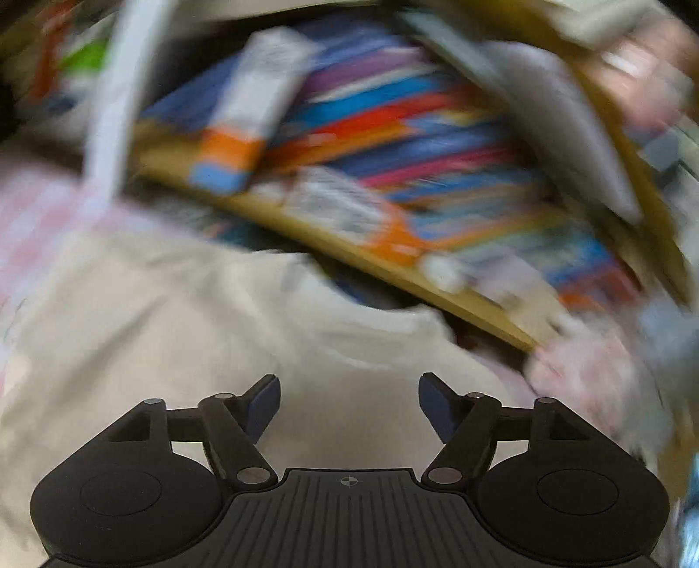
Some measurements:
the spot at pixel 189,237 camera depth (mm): 249
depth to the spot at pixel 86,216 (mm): 201
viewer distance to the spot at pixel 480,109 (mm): 283
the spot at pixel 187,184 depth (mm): 255
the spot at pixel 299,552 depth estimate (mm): 40
